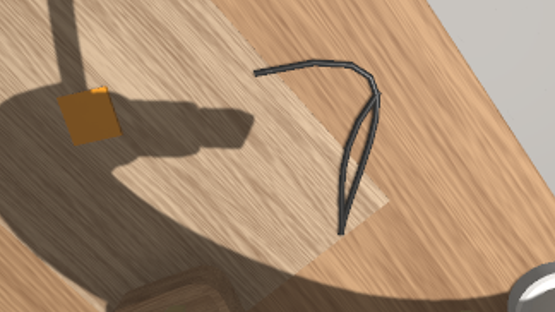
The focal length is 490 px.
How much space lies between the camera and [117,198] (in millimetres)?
473

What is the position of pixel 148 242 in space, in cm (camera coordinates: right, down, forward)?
(-12.3, 8.3, 48.6)

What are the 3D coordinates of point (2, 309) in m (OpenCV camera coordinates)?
(-0.277, 0.155, 0.523)

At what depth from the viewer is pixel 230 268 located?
488 mm

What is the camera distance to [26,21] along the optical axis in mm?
428

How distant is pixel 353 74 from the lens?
1.381 ft

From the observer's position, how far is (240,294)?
0.496 m

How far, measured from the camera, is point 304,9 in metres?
0.407

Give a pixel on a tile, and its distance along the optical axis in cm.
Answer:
[89, 115], 44.6 cm

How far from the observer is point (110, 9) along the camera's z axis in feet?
1.375

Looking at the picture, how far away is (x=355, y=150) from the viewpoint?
0.442 m
